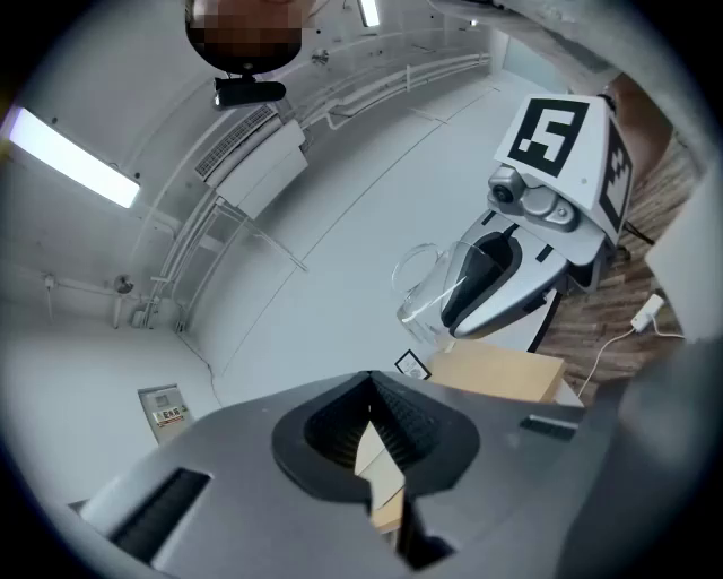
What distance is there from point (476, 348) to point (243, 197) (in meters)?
2.105

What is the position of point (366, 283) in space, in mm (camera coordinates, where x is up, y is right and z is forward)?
(47, 29, 1354)

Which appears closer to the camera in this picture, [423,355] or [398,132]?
[423,355]

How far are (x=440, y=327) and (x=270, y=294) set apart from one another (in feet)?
5.416

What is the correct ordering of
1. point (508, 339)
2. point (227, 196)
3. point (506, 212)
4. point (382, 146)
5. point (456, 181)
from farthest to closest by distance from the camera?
point (382, 146), point (456, 181), point (227, 196), point (508, 339), point (506, 212)

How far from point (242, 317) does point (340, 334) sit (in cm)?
107.7

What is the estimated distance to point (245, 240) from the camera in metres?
1.681

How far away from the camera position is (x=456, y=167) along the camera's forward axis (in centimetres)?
138.0

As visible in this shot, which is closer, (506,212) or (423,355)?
(506,212)

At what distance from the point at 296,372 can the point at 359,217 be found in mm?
1475

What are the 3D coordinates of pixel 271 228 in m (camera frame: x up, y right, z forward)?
(0.639, -0.966, 1.633)

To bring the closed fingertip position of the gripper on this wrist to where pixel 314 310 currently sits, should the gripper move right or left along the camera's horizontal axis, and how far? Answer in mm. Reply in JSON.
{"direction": "left", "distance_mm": 413}

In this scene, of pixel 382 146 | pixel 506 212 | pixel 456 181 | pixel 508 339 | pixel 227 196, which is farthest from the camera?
pixel 382 146

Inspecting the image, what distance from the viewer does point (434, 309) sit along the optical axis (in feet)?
0.496

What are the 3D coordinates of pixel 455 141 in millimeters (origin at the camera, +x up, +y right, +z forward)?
(1673, 1053, 1437)

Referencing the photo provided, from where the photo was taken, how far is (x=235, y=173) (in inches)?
41.96

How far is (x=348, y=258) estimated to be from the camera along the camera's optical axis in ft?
4.653

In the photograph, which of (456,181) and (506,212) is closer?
(506,212)

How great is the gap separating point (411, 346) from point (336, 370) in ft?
2.045

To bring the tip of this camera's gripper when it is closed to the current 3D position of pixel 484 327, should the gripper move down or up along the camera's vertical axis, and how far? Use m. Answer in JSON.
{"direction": "up", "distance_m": 0.023}

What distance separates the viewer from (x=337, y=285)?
4.583 ft

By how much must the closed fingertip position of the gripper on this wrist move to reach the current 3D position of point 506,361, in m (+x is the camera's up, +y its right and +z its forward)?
(-0.275, 0.645, 0.498)

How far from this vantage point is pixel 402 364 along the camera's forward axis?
97.4 centimetres

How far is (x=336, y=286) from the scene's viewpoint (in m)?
1.397

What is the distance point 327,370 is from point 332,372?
0.168 ft

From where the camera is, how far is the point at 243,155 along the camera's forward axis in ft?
3.365

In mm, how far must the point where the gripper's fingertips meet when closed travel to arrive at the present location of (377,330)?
1198
